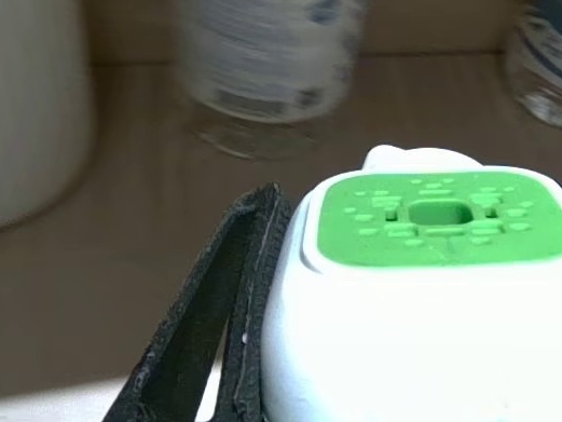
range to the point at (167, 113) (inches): 11.9
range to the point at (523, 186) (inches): 3.9
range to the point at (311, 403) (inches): 3.1
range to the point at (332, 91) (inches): 10.7
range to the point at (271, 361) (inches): 3.3
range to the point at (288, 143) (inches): 11.1
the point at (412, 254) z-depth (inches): 3.4
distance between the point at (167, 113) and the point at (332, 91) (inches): 2.9
